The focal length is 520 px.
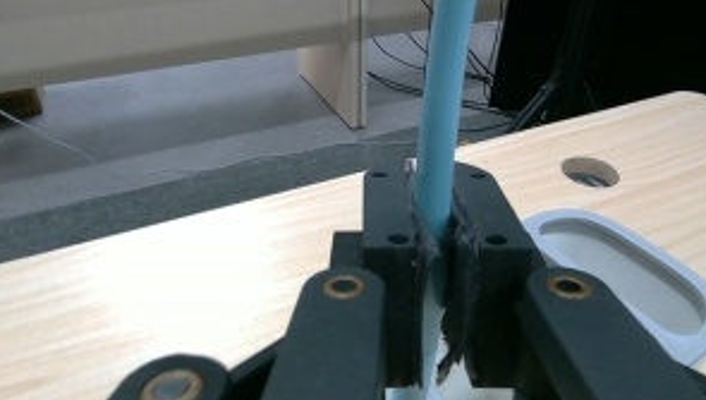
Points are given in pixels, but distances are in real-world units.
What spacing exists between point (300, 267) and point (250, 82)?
1928 mm

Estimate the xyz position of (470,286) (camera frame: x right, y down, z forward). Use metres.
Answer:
(0.018, 0.013, 0.080)

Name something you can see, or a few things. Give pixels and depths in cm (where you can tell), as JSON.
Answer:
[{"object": "light blue toothbrush", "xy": [448, 85], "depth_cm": 8.1}, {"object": "white rectangular holder", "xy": [623, 281]}]

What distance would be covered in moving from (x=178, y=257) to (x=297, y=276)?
0.279 feet

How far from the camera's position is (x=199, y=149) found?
1733 millimetres

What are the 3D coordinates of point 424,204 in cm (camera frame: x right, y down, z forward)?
(1.3, 0.1, 9.0)

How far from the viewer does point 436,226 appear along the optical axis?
0.09m

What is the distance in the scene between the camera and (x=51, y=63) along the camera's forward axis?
133.6 cm

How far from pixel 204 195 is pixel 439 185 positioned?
1507mm

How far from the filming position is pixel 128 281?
0.34 metres

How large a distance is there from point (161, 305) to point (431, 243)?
0.28 m

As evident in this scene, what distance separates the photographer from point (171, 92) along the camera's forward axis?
2075 millimetres

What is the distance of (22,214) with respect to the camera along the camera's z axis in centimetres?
143.9

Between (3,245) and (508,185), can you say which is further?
(3,245)

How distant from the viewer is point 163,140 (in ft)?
5.82

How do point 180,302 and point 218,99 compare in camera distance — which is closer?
point 180,302

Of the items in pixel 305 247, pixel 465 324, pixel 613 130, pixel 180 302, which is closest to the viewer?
pixel 465 324

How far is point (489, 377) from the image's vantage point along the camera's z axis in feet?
0.27
